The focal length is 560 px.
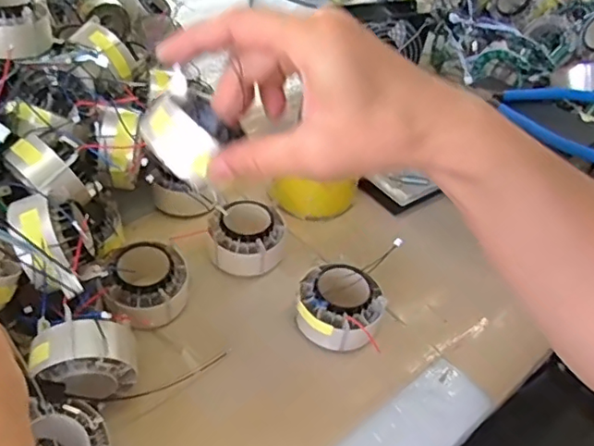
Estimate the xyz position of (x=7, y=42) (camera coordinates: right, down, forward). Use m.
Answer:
(-0.231, -0.145, 0.436)

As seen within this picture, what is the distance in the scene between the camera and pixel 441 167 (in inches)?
11.55

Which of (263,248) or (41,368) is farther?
(263,248)

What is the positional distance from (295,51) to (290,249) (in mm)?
257

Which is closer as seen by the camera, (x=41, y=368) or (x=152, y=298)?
(x=41, y=368)

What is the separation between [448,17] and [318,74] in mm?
539

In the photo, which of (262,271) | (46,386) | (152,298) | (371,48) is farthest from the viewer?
(262,271)

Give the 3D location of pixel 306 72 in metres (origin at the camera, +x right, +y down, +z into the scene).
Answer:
(0.004, -0.073, 0.271)

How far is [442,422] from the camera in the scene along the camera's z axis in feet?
1.322

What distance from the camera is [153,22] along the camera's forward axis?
2.401ft

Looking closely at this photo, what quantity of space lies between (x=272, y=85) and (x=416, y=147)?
0.101m

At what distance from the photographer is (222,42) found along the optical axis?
0.934 ft

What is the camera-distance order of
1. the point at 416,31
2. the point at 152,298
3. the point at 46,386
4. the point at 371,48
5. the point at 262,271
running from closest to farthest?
the point at 371,48 < the point at 46,386 < the point at 152,298 < the point at 262,271 < the point at 416,31

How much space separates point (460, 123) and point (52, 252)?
25.5 cm

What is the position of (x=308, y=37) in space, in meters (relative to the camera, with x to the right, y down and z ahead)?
(0.005, -0.088, 0.266)

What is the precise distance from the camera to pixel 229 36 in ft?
0.926

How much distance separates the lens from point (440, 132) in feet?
0.915

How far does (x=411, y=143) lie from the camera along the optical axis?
27.9 cm

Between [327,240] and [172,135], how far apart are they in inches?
9.61

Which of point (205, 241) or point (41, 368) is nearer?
point (41, 368)

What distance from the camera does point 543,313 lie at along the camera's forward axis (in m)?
0.343

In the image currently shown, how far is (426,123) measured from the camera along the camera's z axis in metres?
0.277
